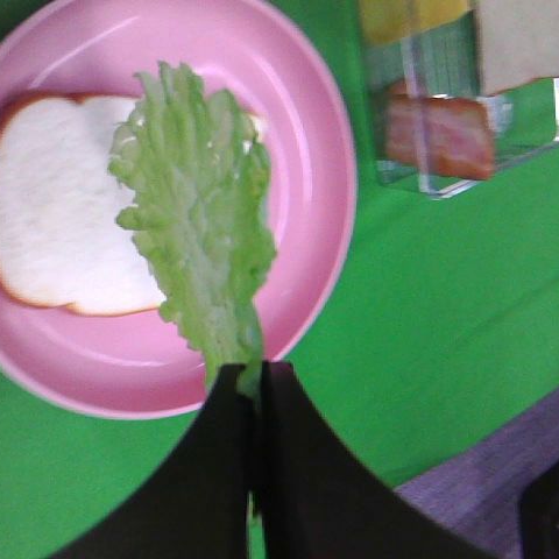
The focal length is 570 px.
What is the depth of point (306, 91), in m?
0.312
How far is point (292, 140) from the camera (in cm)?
32.6
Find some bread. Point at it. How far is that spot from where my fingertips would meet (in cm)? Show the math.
Where the fingertips would meet: at (250, 405), depth ≈ 12.1 cm
Bread: at (55, 220), depth ≈ 25.3 cm
Forward = object depth - fingertip depth = 25.3 - 12.1 = 13.2 cm
Right of the fingertips ≈ -8.6 cm
Down from the fingertips ≈ -4.6 cm
Straight-line distance = √(forward² + right² + down²) = √(13.2² + (-8.6)² + (-4.6)²) = 16.4 cm
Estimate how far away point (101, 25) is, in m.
0.261
